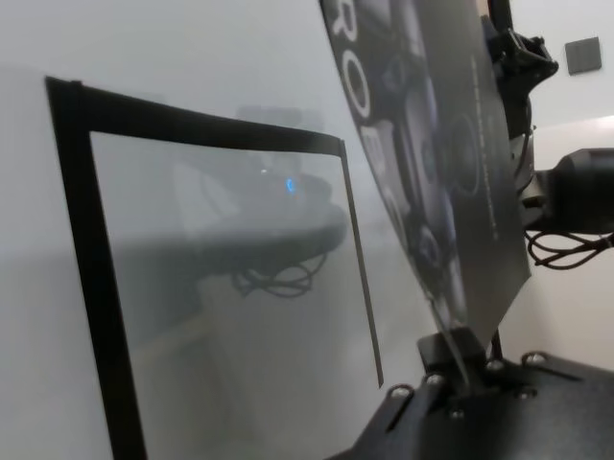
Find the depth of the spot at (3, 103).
Approximately 19.7 centimetres
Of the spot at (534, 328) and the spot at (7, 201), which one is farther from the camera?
The spot at (534, 328)
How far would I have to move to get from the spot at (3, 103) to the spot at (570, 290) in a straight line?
Approximately 134.4 centimetres
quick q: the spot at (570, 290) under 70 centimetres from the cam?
No
